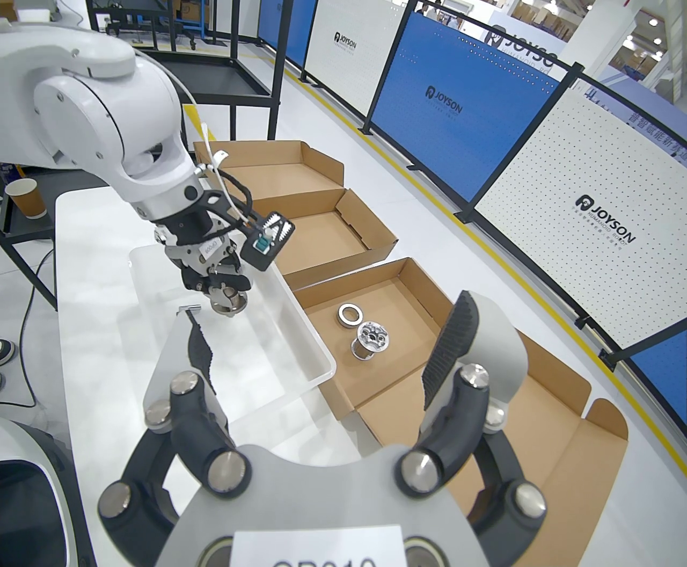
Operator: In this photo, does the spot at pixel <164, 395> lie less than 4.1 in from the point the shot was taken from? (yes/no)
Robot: yes
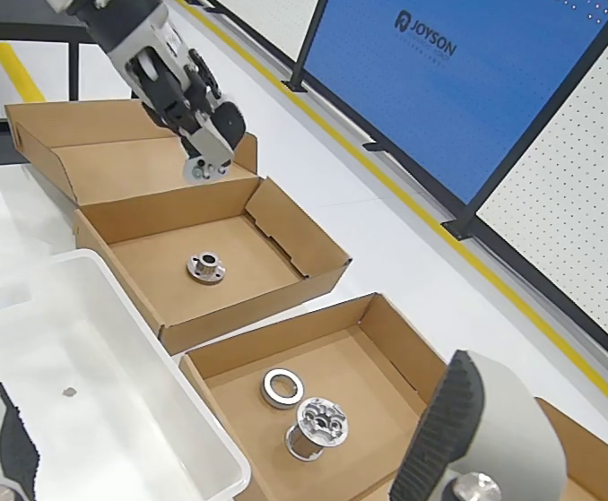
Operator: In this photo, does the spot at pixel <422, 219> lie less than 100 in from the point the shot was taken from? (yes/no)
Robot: yes
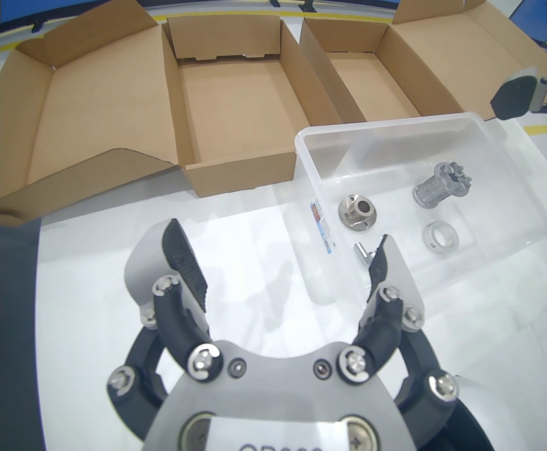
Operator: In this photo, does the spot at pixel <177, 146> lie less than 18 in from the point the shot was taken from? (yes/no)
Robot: yes
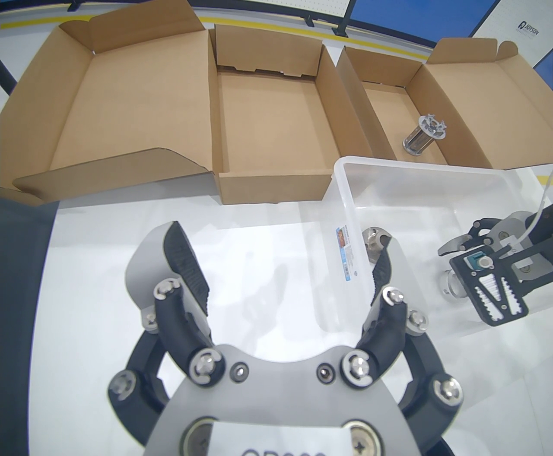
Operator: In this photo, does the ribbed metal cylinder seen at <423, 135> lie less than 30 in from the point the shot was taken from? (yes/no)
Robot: yes
